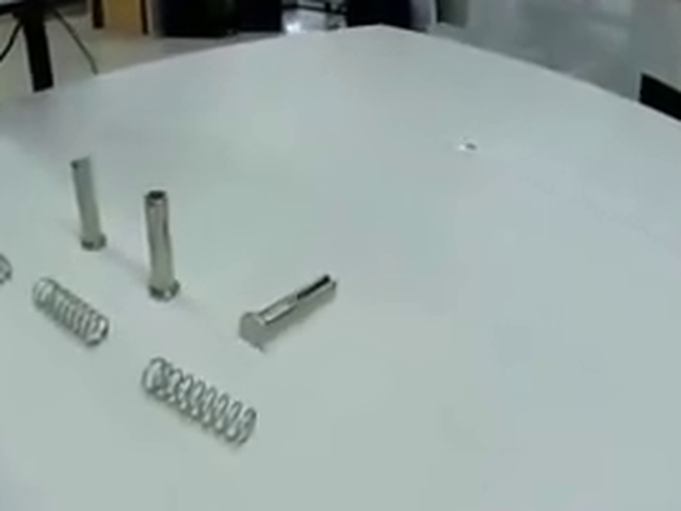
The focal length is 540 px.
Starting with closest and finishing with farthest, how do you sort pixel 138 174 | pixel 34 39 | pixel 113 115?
pixel 138 174, pixel 113 115, pixel 34 39

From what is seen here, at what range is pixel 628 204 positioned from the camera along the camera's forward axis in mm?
461

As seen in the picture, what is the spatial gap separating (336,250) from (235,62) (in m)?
0.519

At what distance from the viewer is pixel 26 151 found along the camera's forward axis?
432 mm

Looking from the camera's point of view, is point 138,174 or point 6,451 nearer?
point 6,451

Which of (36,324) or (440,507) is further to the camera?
(36,324)

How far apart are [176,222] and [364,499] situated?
0.223 metres

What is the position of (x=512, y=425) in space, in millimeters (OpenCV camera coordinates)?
(81, 74, 228)

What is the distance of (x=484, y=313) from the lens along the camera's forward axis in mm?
294

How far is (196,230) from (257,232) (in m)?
0.039

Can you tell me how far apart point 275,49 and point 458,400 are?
0.729m

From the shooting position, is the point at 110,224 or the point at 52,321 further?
the point at 110,224

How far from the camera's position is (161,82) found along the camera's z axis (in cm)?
63.3

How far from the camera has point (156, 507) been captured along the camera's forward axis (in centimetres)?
17.1

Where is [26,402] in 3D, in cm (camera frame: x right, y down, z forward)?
(-13.5, 6.5, 19.9)

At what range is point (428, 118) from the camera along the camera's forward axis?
58.1 cm

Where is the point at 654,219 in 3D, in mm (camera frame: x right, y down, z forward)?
(300, -37, 444)

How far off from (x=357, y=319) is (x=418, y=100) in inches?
17.10

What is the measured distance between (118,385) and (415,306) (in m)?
0.160

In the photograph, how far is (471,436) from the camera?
8.67 inches

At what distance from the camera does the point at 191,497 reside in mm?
178

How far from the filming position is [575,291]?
1.070 ft

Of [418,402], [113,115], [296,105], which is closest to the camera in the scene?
[418,402]
